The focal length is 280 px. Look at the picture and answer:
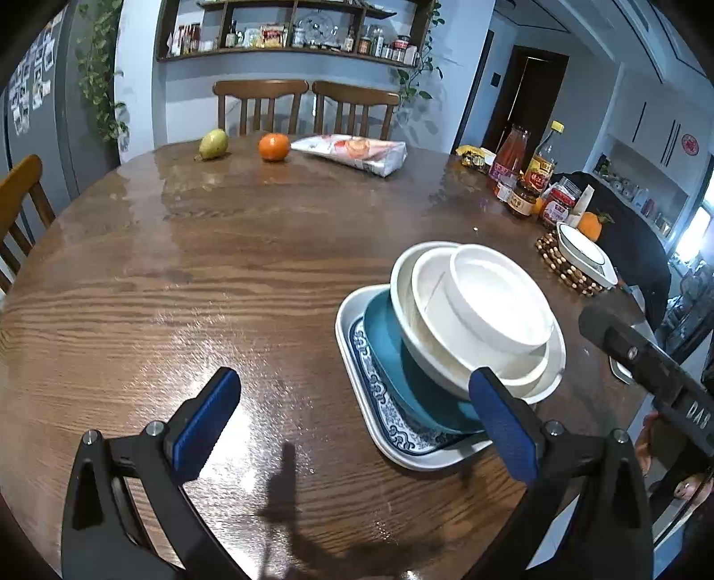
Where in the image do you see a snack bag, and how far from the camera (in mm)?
(353, 154), 448 mm

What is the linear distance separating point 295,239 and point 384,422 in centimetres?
21.0

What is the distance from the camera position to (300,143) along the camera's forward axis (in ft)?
1.643

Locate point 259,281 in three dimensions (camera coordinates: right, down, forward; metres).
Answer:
(-0.090, -0.009, 0.238)

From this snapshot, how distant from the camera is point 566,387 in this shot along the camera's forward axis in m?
0.211

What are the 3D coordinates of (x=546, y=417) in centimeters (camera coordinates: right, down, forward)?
(17.0, 11.3, 18.4)

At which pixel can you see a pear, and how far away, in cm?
(213, 144), 40.5 cm

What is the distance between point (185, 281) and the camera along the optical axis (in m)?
0.220

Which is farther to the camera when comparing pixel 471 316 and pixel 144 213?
pixel 144 213

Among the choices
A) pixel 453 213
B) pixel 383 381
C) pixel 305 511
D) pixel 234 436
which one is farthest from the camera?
pixel 453 213

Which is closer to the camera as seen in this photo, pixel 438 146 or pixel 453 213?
pixel 453 213

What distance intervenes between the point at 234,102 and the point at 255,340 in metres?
1.391

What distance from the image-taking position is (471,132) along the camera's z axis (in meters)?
2.891

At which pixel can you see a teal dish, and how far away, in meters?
(393, 357), 0.166 meters

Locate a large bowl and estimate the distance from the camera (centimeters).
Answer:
[404, 286], 16.5 centimeters

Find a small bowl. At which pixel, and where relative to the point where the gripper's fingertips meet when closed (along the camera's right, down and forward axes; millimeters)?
[500, 304], offset (98, -26, 40)

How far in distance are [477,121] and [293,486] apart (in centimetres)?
385.6

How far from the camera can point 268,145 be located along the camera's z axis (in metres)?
0.419

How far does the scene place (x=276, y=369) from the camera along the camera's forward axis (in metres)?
0.182

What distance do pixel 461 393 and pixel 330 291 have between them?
5.99 inches

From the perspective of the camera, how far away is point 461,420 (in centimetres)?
14.3

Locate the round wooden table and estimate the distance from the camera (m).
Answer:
(223, 277), 0.233 m

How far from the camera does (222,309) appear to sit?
20.8 centimetres
